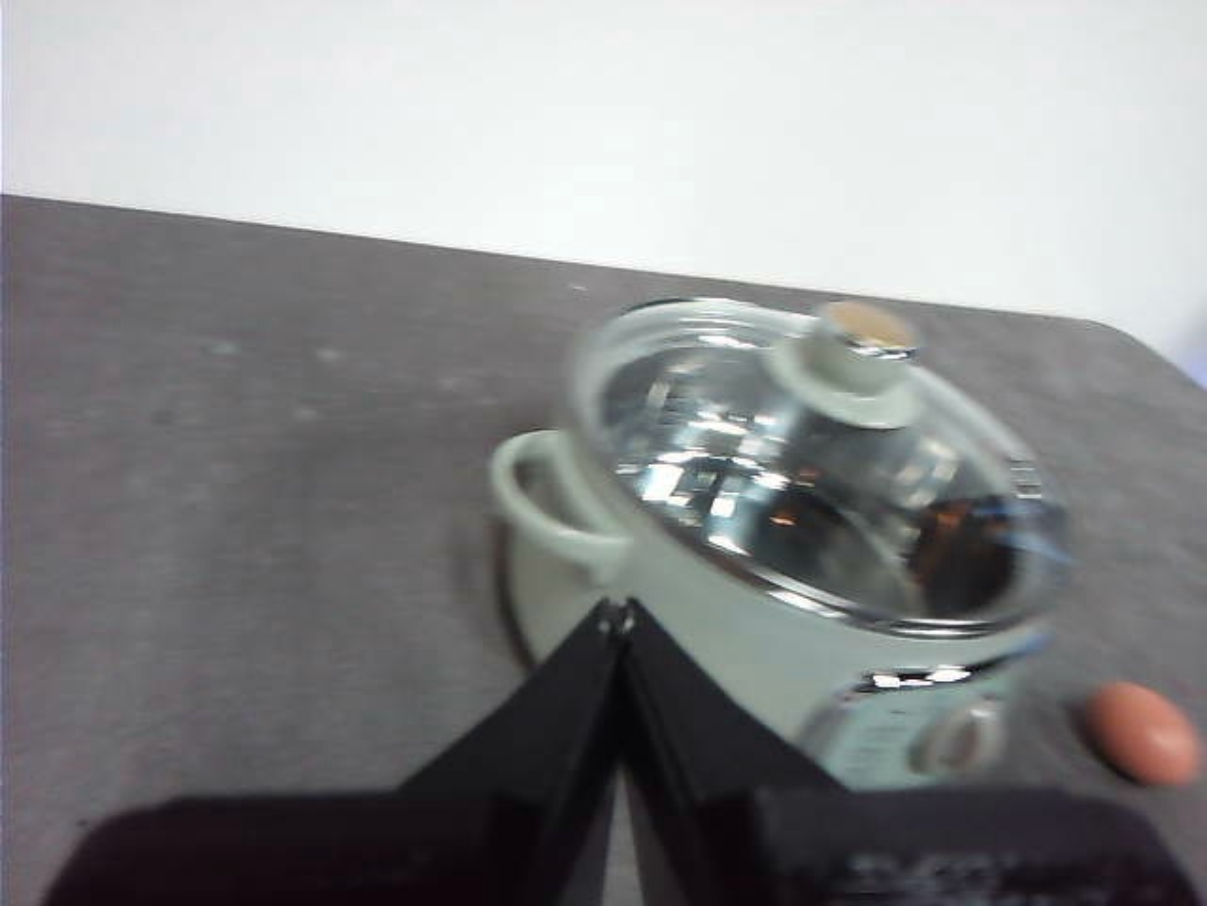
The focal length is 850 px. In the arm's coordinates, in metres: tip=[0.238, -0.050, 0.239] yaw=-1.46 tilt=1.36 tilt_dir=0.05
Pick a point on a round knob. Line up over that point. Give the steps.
Round knob: pixel (966, 740)
Going straight down, the gripper lands: below the image
Error right in the image ≈ 0.172 m
Error up in the image ≈ 0.116 m
Image right, in the arm's axes = (cos(yaw), sin(yaw)) = (cos(-1.46), sin(-1.46)) = (0.111, -0.994)
Image up, in the arm's axes = (-sin(yaw), cos(yaw)) = (0.994, 0.111)
Move = error right · image right + error up · image up = 0.172 · (0.111, -0.994) + 0.116 · (0.994, 0.111) = (0.134, -0.158) m
Goal = tip + move = (0.238, -0.050) + (0.134, -0.158) = (0.372, -0.208) m
Length of the move = √(0.134² + (-0.158)²) = 0.207 m
Already lined up (within 0.02 m)? 0.207 ≥ 0.02, so no
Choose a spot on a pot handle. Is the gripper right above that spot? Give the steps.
Pot handle: pixel (596, 552)
Going straight down, the gripper lands: below the image
Error right in the image ≈ 0.021 m
Error up in the image ≈ 0.151 m
Image right, in the arm's axes = (cos(yaw), sin(yaw)) = (cos(-1.46), sin(-1.46)) = (0.111, -0.994)
Image up, in the arm's axes = (-sin(yaw), cos(yaw)) = (0.994, 0.111)
Move = error right · image right + error up · image up = 0.021 · (0.111, -0.994) + 0.151 · (0.994, 0.111) = (0.152, -0.004) m
Goal = tip + move = (0.238, -0.050) + (0.152, -0.004) = (0.390, -0.054) m
Length of the move = √(0.152² + (-0.004)²) = 0.152 m
Lined up (within 0.02 m)? 0.152 ≥ 0.02, so no
